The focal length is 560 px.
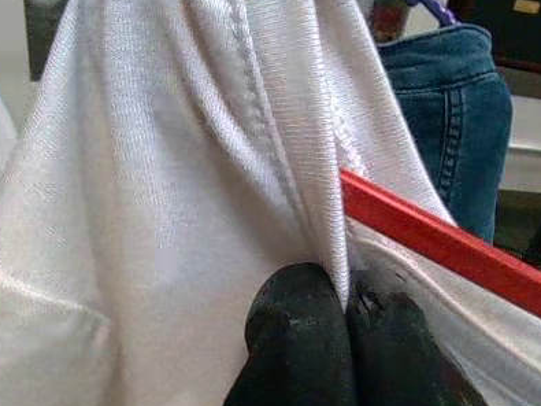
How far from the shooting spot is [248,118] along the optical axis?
0.092 meters

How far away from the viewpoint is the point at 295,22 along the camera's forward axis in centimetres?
8.6

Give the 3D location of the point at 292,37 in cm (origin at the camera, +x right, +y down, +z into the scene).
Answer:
(0.3, -2.5, 8.6)

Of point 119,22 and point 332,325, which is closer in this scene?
point 332,325

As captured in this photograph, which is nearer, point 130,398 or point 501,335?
point 501,335

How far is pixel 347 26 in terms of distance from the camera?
4.03 inches

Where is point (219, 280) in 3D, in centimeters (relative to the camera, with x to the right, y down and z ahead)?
(-1.0, 1.5, 10.6)

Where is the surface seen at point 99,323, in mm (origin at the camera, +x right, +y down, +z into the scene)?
(-39, 27, 126)

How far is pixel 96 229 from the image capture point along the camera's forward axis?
4.55 inches

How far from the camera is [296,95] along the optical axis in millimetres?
87

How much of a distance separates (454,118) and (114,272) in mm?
273

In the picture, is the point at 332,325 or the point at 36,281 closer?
the point at 332,325

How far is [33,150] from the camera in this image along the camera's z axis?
115 mm

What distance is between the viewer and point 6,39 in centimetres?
86.1

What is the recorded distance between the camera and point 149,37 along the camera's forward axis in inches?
3.84

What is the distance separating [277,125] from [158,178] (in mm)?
26

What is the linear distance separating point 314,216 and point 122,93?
40 mm

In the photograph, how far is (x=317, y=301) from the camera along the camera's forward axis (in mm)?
75

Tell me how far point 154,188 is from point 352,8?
1.89 inches

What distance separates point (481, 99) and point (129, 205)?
28.1cm
